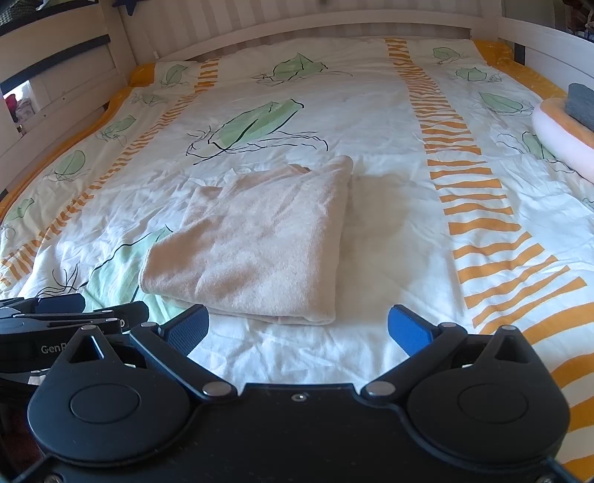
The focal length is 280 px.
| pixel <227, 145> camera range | 544 millimetres |
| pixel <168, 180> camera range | 496 millimetres |
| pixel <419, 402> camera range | 49 millimetres |
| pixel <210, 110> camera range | 786 millimetres |
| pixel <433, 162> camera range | 359 millimetres |
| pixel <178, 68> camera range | 1056 millimetres |
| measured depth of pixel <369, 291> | 232 millimetres |
